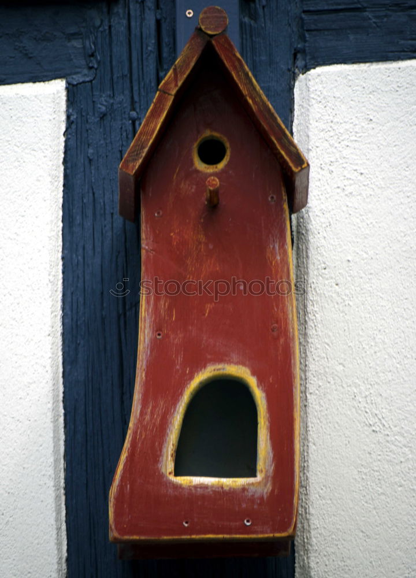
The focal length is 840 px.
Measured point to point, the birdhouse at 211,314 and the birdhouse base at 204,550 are 21.2 centimetres apart.
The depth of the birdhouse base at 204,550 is 74.7 centimetres.
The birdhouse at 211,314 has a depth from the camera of 72.6 centimetres.
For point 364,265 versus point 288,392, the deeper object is point 364,265.
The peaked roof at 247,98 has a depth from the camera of 72.5 centimetres.
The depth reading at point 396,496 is 78.9 centimetres.
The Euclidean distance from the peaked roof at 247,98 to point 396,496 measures 39.2 centimetres.
